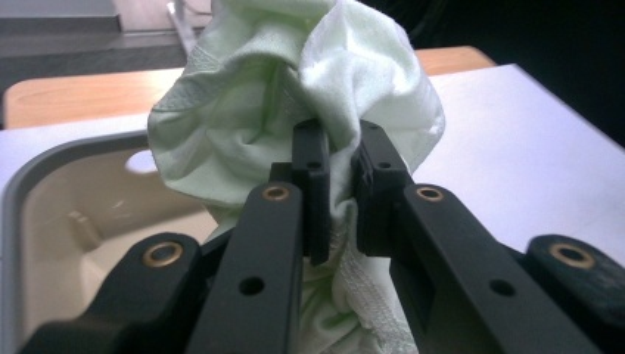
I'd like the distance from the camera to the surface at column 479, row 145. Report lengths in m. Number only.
0.430
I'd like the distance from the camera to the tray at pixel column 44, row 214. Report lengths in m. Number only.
0.177
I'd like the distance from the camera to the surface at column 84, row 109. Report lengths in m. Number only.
0.330
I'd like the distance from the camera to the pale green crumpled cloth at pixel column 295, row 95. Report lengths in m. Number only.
0.108
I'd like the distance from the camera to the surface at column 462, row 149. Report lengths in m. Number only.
0.413
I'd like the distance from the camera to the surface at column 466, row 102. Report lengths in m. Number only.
0.490
